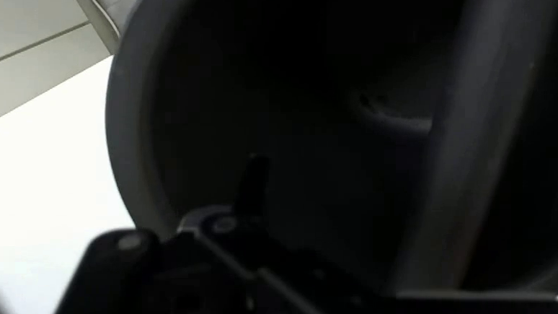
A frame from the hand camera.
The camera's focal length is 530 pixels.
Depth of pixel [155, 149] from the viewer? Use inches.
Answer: 7
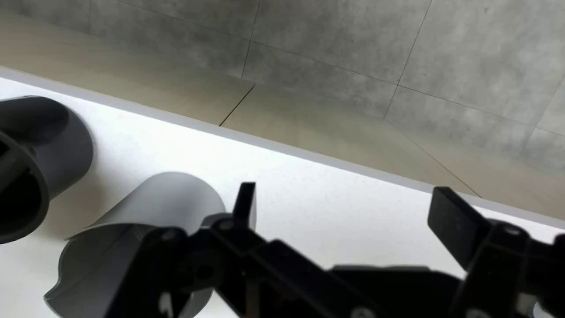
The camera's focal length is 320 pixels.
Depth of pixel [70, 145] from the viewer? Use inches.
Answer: 16
